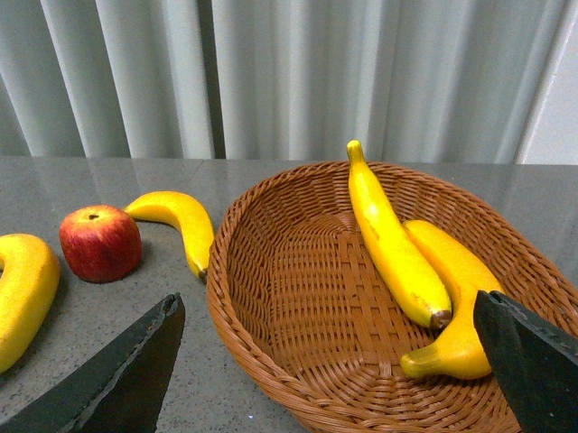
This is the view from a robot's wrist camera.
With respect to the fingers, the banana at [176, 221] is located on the left.
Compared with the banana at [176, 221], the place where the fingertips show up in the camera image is lower.
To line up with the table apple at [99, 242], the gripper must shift left.
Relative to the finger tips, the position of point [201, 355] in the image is lower.
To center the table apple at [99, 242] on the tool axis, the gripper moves 18.0 cm to the left and 10.9 cm down.
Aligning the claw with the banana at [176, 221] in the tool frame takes 13.5 cm to the left and 13.2 cm down.
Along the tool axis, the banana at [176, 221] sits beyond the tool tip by 27.1 cm.
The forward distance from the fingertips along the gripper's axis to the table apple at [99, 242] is 19.4 cm.
